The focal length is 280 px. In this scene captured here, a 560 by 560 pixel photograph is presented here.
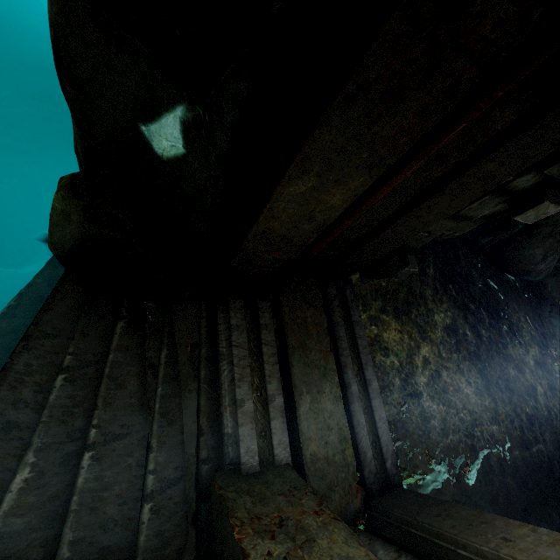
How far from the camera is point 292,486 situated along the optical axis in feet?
7.52

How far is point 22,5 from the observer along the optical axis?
19.8ft

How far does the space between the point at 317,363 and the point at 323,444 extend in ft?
2.60

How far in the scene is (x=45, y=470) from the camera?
2.80 m

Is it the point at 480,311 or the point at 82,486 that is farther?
the point at 480,311

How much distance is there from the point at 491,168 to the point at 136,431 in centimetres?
405

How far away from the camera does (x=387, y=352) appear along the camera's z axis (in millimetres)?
3803

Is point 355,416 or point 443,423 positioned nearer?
point 355,416

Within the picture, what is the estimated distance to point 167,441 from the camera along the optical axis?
283 cm

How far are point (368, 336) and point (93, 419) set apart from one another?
10.9ft

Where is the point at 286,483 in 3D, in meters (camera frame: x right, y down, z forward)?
(0.05, 1.69, 2.33)

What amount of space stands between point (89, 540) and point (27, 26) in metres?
9.27

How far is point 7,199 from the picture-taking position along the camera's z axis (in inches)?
181

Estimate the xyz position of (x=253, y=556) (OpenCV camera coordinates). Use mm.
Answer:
(-158, 1639, 1657)

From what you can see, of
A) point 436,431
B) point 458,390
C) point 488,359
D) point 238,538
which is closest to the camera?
point 238,538

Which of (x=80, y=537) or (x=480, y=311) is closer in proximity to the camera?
(x=80, y=537)

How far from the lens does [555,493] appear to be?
4047mm

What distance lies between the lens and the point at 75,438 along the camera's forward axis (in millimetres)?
2982

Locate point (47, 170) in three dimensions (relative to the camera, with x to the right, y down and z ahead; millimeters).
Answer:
(-4200, -1985, 5062)

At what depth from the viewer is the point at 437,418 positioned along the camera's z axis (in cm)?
367

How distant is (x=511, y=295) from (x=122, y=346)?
7.53 metres

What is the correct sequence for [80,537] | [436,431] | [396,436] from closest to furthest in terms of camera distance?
[80,537] → [396,436] → [436,431]

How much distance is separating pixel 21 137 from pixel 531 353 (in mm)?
10390
